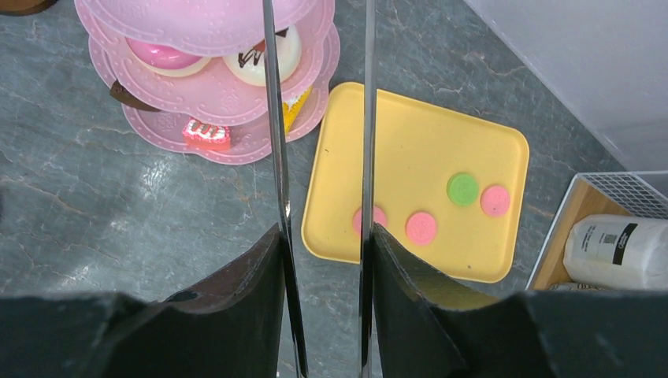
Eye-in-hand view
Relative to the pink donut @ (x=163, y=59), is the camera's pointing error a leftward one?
no
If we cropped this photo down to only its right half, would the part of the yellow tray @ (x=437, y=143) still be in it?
yes
